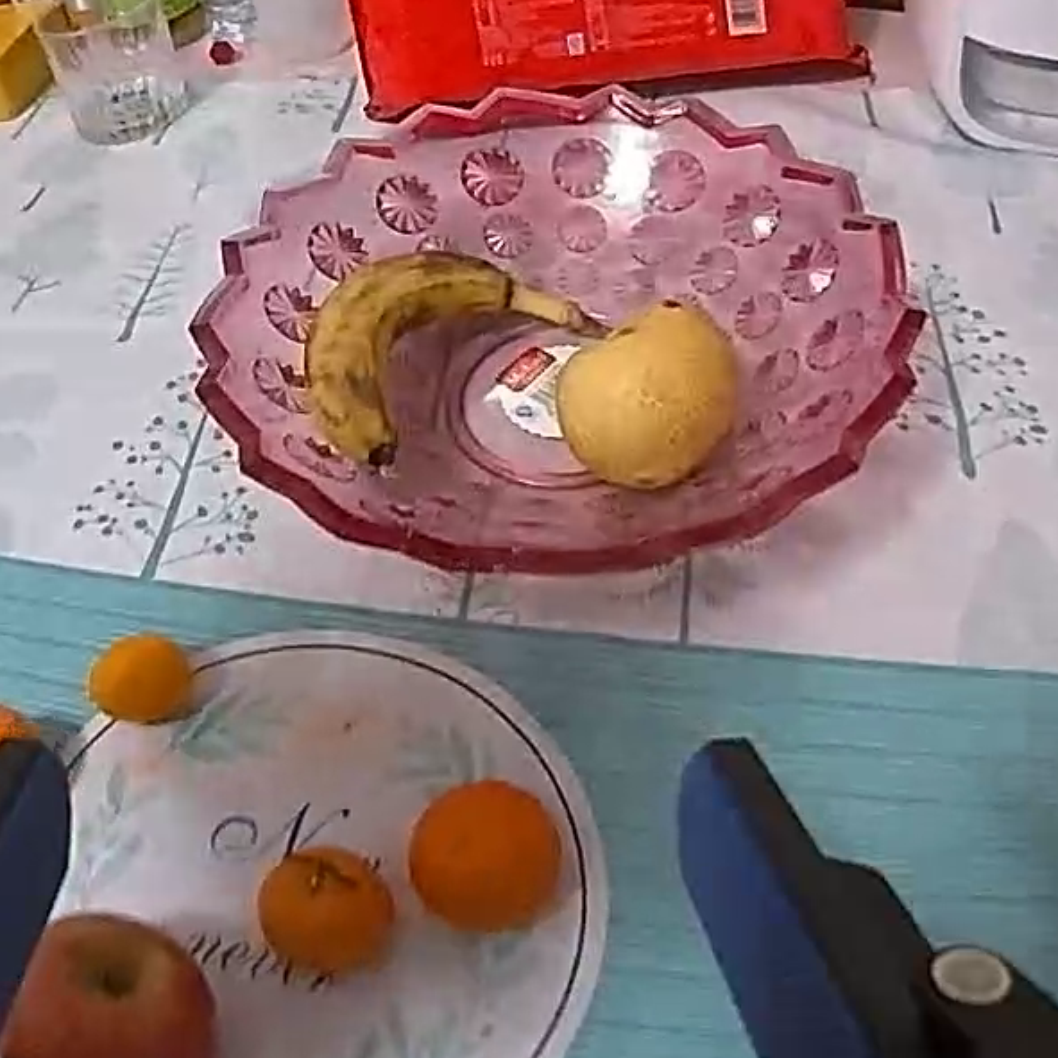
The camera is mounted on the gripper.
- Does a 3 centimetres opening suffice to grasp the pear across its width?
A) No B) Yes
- A
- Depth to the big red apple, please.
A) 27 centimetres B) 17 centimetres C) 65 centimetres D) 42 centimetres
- A
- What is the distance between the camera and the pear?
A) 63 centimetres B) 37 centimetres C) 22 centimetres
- B
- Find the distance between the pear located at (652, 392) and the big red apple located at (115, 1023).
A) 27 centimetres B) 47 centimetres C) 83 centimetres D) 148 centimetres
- A
